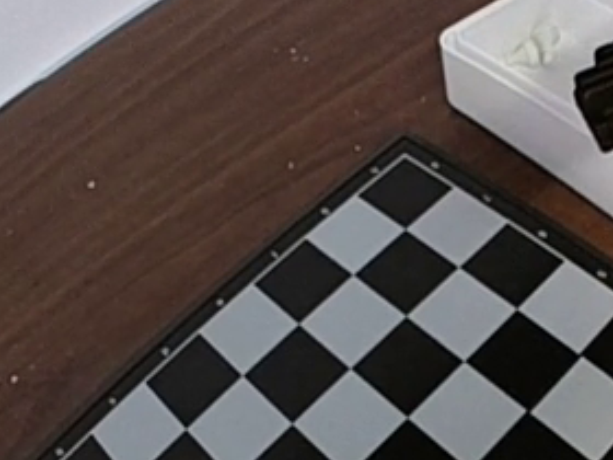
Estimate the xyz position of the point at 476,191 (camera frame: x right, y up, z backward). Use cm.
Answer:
(7.6, 1.8, -32.6)

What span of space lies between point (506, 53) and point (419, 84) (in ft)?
0.167

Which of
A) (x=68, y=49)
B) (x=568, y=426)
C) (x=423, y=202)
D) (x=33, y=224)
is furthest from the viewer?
(x=68, y=49)

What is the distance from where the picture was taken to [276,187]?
0.378 metres

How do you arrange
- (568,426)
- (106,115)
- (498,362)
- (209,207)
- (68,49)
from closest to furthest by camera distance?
(568,426)
(498,362)
(209,207)
(106,115)
(68,49)

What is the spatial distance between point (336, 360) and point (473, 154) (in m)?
0.136

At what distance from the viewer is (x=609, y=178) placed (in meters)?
0.303

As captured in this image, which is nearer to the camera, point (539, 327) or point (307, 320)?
point (539, 327)

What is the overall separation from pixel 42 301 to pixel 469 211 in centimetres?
22.1

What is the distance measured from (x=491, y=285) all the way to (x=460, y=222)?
3.6 centimetres

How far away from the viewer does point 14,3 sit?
0.492 meters

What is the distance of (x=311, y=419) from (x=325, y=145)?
163mm

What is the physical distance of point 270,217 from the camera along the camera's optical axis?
14.42 inches

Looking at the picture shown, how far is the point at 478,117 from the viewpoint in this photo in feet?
1.202

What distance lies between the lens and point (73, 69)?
0.501 metres

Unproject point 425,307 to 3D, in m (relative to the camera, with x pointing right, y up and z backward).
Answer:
(0.048, -0.031, -0.294)

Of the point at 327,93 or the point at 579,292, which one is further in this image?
the point at 327,93

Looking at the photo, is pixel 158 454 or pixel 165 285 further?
pixel 165 285

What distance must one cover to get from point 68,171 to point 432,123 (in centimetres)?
21.3

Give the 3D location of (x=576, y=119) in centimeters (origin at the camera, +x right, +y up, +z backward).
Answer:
(11.6, 5.1, -30.7)

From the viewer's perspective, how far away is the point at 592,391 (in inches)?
9.99

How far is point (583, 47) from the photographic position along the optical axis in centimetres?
38.9

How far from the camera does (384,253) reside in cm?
31.6
